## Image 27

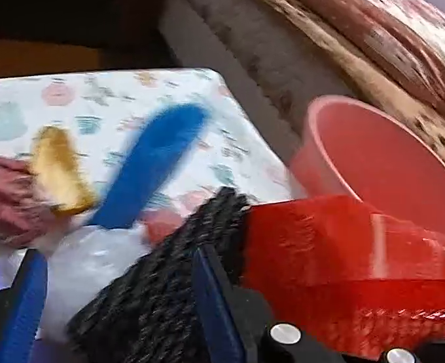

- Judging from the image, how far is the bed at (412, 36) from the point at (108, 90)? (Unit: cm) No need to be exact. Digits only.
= 59
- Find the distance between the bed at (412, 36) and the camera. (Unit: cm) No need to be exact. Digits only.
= 65
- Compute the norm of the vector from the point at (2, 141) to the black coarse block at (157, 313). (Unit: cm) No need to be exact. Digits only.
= 18
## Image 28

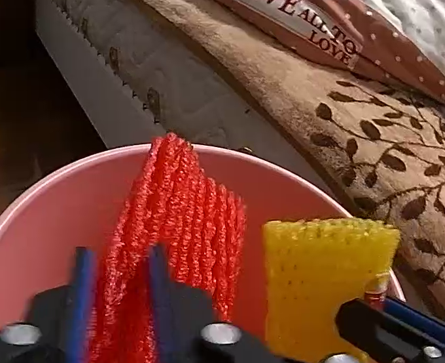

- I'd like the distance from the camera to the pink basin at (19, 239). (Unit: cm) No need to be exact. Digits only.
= 18
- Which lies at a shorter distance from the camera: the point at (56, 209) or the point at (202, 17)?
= point at (56, 209)
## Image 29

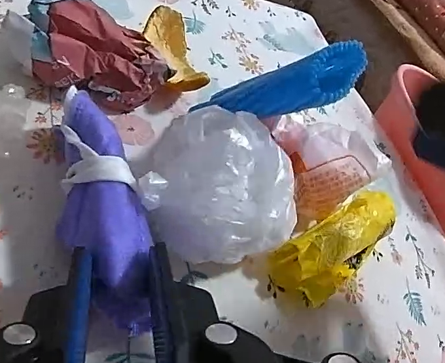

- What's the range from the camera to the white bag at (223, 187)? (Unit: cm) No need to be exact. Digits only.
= 15
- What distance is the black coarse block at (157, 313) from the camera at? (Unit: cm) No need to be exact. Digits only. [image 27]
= 13
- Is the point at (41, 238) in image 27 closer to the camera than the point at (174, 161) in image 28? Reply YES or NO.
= NO.
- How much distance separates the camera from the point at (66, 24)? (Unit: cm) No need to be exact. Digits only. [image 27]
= 120
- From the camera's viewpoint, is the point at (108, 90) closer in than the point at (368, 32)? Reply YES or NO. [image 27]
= YES.
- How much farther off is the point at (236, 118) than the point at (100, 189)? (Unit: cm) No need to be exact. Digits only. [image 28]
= 26
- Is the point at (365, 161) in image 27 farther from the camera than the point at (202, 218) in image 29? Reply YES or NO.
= YES.
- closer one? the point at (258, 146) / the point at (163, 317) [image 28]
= point at (163, 317)
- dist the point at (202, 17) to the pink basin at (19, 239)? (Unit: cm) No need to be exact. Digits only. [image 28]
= 41
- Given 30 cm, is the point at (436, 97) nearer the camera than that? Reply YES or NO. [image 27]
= NO.
